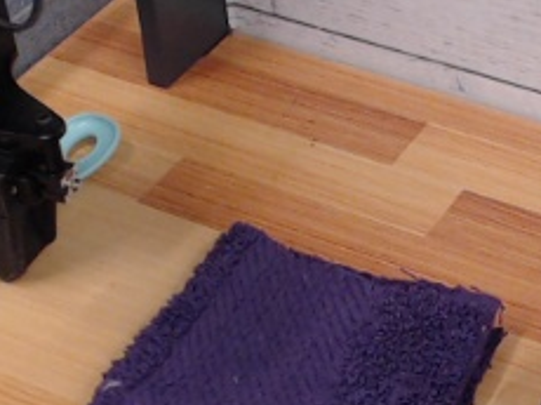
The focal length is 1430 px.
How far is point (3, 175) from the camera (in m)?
0.468
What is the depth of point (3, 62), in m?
0.488
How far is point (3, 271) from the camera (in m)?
0.502
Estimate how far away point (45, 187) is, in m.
0.475
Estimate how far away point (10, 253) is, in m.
0.491
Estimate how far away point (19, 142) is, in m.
0.474
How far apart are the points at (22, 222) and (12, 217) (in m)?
0.005
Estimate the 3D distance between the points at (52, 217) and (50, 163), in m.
0.040
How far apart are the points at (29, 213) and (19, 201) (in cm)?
2.4
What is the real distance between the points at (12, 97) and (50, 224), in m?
0.054
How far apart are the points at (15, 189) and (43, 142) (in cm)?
2.3
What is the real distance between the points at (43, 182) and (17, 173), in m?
0.009
